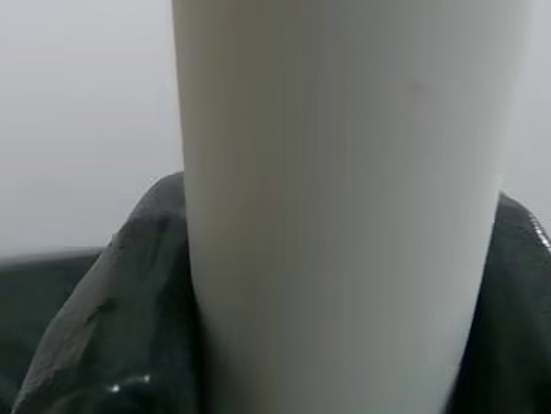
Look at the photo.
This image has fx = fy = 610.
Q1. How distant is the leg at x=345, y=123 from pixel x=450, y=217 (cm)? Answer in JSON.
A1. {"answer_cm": 1.4}

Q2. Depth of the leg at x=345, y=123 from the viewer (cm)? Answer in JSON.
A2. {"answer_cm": 5.3}

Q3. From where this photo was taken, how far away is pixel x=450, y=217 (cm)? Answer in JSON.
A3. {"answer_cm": 5.7}

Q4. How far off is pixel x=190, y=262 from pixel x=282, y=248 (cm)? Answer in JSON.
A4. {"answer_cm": 1.3}

